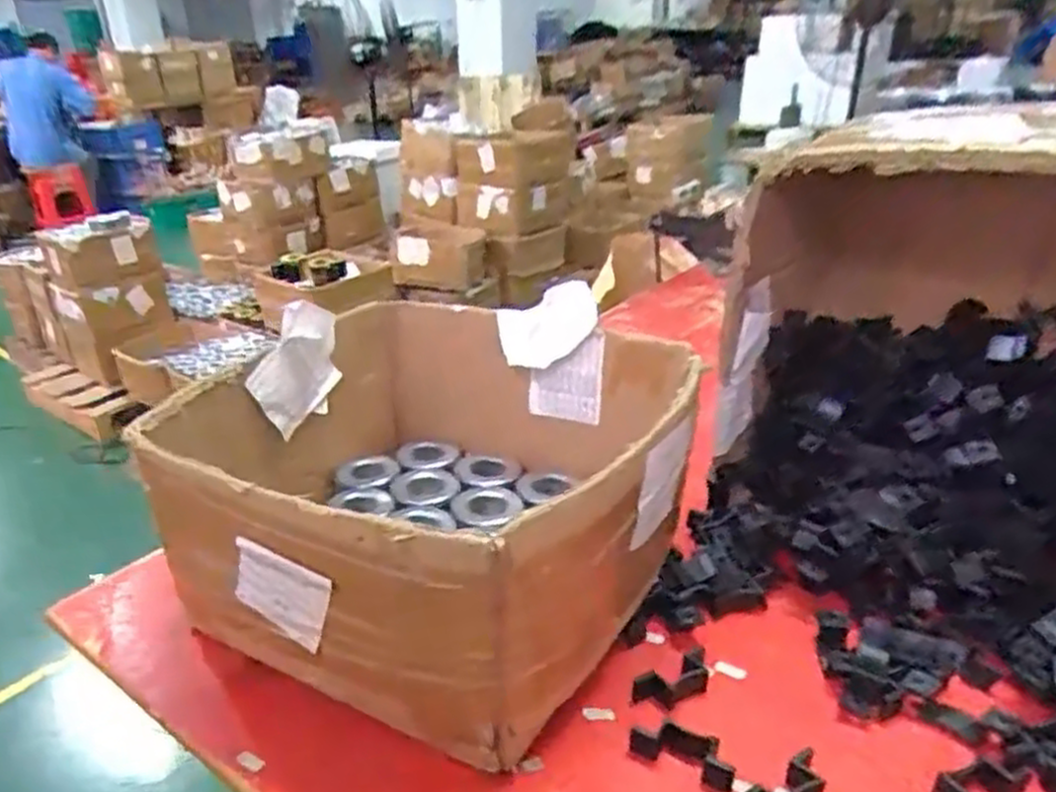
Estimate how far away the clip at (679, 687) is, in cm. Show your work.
Opposite edges: (631, 701), (706, 663)
Actual size ≈ 5.8 cm
Size in pixels = √((706 − 631)² + (701 − 663)²) = 84 px
Focal length ≈ 790 px
Distance = focal length × actual size / size in pixels = 790 × 5.8 / 84 = 54.5 cm
